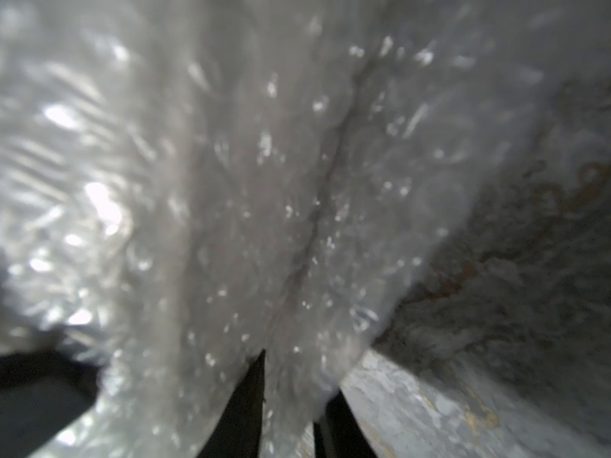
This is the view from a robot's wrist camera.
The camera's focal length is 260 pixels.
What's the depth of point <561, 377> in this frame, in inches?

About 3.1 in

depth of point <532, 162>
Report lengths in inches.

About 2.7 in

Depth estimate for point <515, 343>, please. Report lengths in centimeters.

About 8.1 cm

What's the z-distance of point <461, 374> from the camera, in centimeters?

About 9.1 cm

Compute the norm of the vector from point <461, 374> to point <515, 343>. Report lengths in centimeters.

About 2.0 cm

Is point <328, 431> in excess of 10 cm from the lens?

No

